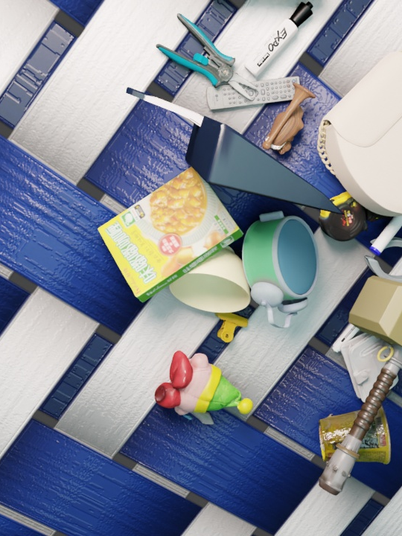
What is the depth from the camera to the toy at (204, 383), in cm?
105.2
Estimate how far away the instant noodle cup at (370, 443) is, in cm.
113.6
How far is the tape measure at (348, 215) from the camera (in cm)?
104.4
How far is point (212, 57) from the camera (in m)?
0.928
